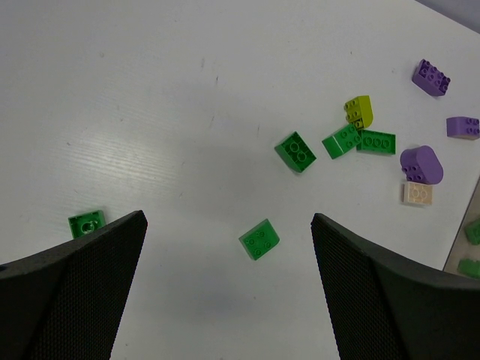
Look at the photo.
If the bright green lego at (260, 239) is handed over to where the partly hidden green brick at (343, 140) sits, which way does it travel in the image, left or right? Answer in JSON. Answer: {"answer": "right"}
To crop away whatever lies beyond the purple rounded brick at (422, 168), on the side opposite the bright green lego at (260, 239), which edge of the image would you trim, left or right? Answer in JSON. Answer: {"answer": "right"}
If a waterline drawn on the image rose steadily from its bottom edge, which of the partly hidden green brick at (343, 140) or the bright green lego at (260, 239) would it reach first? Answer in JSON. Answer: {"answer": "the bright green lego"}
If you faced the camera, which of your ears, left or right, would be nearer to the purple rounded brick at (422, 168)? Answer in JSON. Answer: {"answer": "left"}
